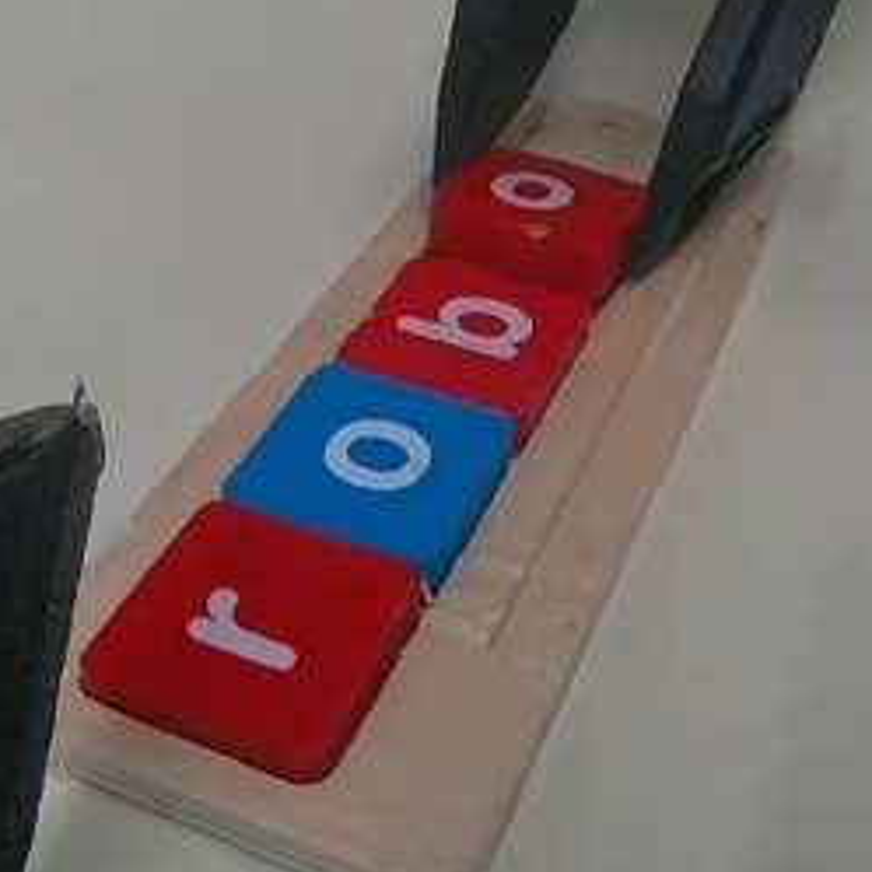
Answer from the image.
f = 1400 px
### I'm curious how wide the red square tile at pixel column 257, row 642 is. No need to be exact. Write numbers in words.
three centimetres

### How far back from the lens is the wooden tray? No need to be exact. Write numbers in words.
fifteen centimetres

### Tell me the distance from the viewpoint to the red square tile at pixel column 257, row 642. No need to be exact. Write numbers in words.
sixteen centimetres

